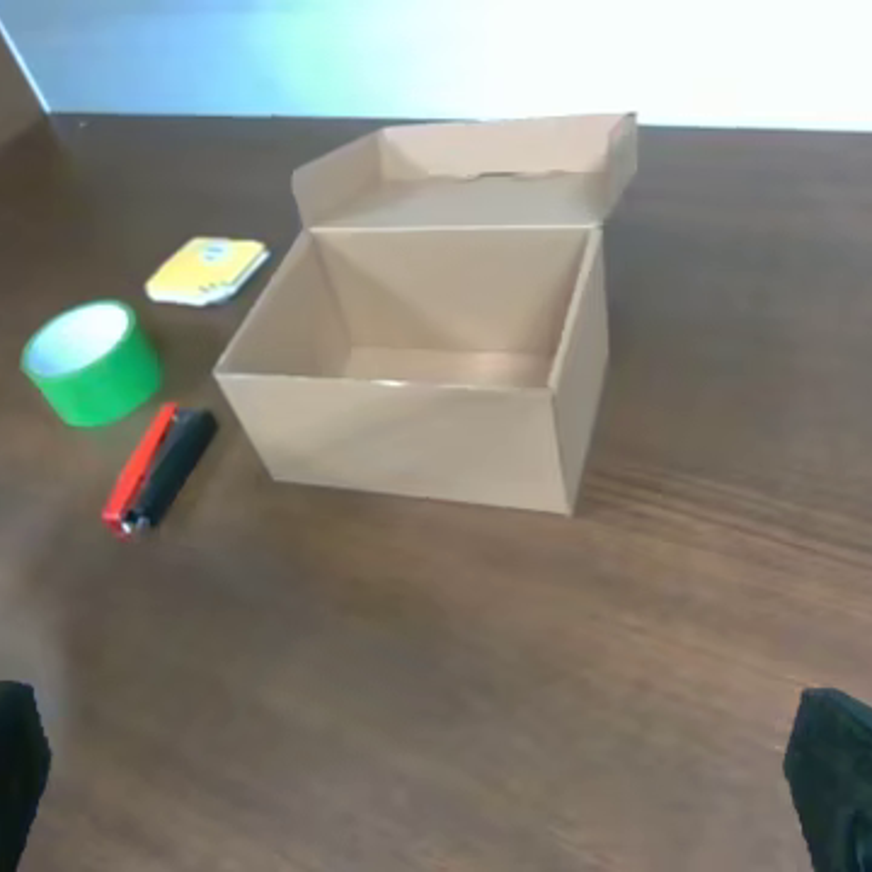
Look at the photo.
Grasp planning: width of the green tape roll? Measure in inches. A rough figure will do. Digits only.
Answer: 3
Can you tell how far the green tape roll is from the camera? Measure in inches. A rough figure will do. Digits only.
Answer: 23
